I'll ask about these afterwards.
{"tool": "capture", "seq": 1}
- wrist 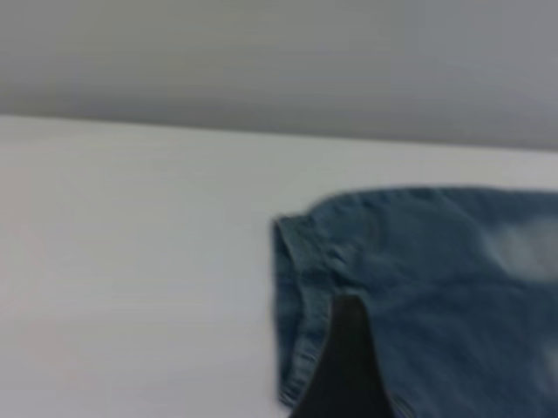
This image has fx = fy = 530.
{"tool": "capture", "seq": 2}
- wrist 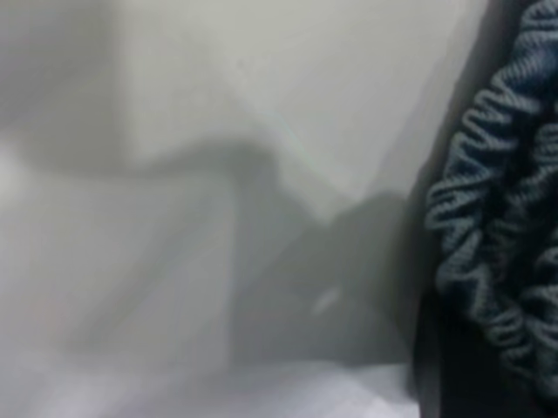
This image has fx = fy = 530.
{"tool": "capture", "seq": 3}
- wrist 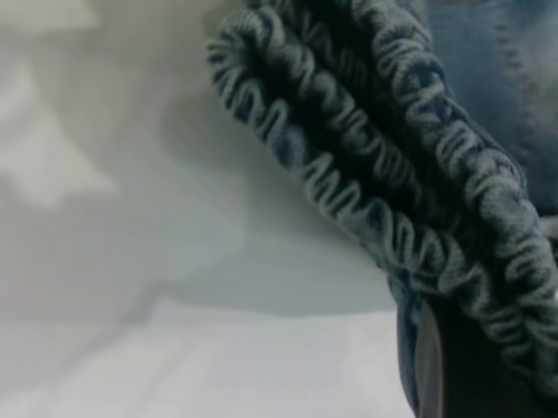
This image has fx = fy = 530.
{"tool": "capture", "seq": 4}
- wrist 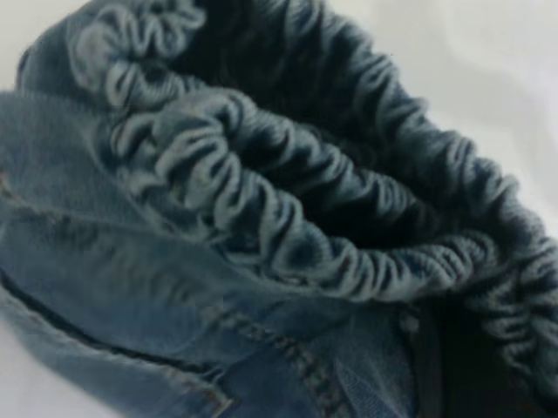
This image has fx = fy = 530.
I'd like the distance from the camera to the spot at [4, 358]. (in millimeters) 248 millimetres
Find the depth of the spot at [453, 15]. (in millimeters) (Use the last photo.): 519 millimetres
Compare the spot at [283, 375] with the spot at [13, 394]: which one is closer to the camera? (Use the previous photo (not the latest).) the spot at [13, 394]
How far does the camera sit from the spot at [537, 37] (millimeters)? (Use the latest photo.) 589 millimetres
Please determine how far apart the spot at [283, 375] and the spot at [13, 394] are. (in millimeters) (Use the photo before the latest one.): 107 millimetres
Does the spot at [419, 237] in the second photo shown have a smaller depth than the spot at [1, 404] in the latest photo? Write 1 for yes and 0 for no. 1
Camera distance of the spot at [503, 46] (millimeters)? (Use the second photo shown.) 110 millimetres
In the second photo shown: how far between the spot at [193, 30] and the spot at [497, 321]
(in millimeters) 82 millimetres
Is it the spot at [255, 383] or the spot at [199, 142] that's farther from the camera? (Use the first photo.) the spot at [199, 142]
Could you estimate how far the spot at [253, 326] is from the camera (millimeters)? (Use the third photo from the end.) 112 millimetres
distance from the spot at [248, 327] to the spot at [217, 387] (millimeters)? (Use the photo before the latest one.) 27 millimetres
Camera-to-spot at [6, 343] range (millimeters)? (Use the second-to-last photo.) 172 millimetres
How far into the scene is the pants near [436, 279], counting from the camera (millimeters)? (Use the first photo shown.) 548 millimetres
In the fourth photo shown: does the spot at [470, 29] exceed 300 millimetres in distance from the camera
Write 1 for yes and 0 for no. 1
